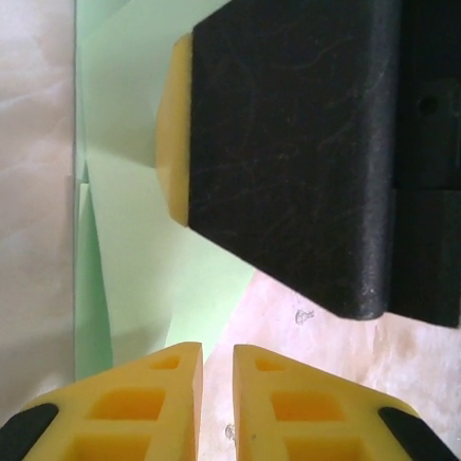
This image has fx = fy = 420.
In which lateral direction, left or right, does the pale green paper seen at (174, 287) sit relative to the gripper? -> left
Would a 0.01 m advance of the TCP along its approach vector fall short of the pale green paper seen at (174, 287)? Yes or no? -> Yes
